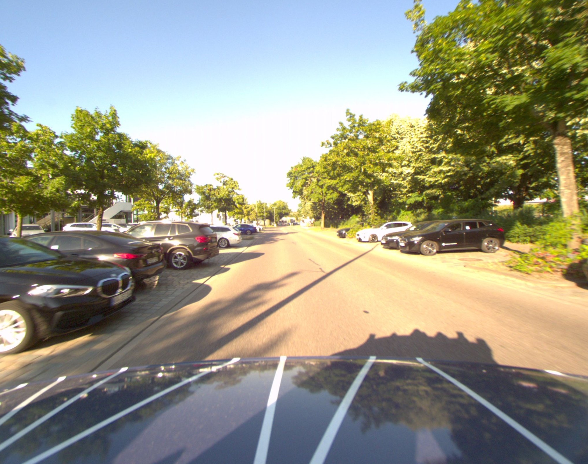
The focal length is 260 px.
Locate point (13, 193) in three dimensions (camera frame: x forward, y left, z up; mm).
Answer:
(12734, 14141, 1937)

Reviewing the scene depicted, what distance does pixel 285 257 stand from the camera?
41.3ft

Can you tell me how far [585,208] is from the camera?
42.3 feet

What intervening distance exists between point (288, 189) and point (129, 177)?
119 ft

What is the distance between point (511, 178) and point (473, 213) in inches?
147

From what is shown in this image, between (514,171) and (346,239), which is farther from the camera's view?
(346,239)

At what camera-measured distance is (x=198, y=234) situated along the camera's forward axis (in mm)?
8679

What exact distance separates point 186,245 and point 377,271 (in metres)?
6.39

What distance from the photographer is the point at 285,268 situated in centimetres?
944

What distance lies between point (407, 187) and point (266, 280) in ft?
75.7

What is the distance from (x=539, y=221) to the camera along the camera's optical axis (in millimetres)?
13519

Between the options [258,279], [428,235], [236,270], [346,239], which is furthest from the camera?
[346,239]

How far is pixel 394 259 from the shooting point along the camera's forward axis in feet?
39.9

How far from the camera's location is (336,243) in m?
21.0

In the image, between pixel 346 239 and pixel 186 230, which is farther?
pixel 346 239

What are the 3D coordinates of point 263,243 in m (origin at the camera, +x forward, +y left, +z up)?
(20.92, 2.45, -0.92)

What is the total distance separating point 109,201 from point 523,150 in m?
26.0

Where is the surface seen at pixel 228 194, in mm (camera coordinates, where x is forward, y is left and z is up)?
(25075, 6380, 3568)

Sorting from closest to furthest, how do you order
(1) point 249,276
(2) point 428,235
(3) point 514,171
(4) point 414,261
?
(1) point 249,276 → (4) point 414,261 → (2) point 428,235 → (3) point 514,171

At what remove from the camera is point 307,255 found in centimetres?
1323

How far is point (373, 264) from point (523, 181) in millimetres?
15855

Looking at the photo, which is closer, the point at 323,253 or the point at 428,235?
the point at 428,235

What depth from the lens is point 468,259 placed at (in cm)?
1116
